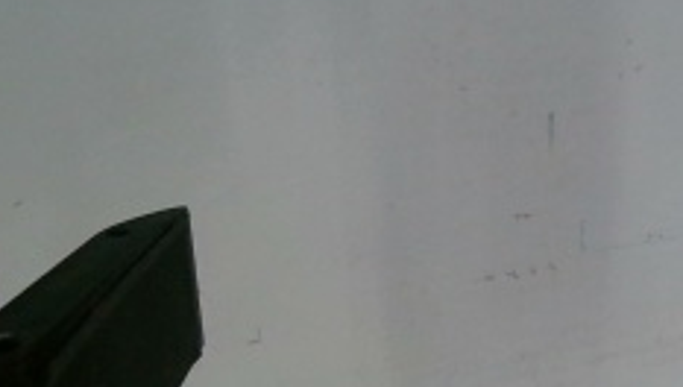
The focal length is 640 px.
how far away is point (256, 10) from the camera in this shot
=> 245 millimeters
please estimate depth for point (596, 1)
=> 250 millimeters
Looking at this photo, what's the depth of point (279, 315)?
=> 282 millimeters
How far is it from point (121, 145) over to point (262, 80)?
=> 60 millimeters
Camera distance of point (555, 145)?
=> 267 millimeters
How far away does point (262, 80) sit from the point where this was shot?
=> 253 millimeters
